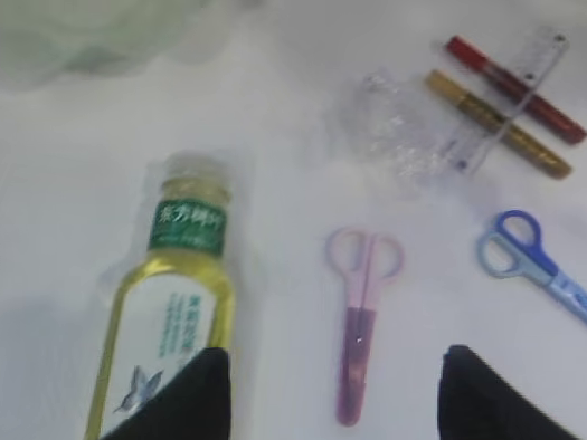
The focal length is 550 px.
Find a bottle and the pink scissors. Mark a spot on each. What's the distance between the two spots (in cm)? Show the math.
Bottle: at (174, 302), depth ~ 26.9 cm
Pink scissors: at (359, 313), depth ~ 34.7 cm
Difference in the image plane ~ 9.6 cm
Depth difference = 34.7 - 26.9 = 7.8 cm
Straight-line distance = sqrt(difference in the image plane**2 + depth difference**2) = sqrt(9.6**2 + 7.8**2) = 12.4 cm
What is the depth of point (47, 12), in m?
0.370
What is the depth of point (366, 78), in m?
0.409
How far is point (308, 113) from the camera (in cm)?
38.9
